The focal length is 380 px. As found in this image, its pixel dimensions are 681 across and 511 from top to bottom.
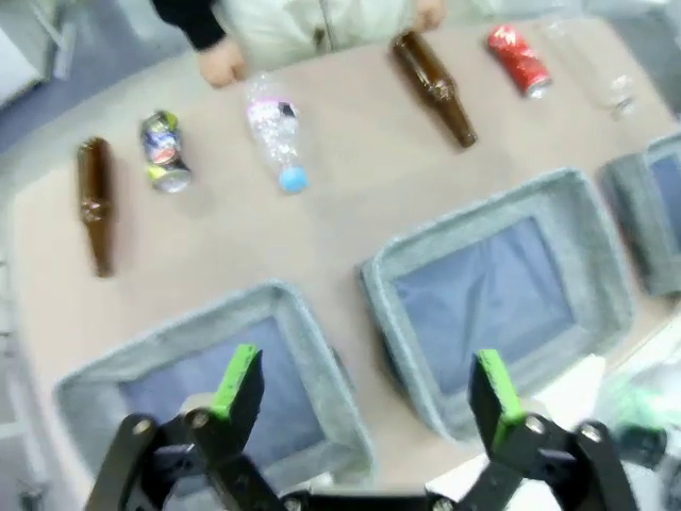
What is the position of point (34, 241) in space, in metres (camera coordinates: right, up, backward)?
(-0.424, 0.045, -0.395)

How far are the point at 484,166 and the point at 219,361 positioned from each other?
381 mm

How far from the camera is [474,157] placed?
1.442ft

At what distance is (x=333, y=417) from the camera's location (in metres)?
0.358

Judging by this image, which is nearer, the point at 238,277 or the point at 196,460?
the point at 196,460

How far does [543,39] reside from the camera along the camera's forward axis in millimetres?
488

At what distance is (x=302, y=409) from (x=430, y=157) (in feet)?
1.049

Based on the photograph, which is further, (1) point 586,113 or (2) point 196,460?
(1) point 586,113

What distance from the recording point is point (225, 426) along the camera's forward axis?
93 millimetres

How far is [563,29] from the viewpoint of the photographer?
49.9 centimetres

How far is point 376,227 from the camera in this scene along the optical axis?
41.2 centimetres

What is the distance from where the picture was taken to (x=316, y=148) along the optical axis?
0.425m

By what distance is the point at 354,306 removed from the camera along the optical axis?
401 mm

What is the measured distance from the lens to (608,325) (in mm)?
408

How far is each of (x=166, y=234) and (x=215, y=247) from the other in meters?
0.064

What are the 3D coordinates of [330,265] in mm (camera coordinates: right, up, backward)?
(-19, 10, -403)

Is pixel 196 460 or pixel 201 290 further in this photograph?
pixel 201 290

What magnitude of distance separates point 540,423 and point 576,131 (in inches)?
20.95

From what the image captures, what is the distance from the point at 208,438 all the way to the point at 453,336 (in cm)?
34.4

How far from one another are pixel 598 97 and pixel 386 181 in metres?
0.407

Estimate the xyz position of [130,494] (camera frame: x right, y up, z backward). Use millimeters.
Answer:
(-49, -49, -66)
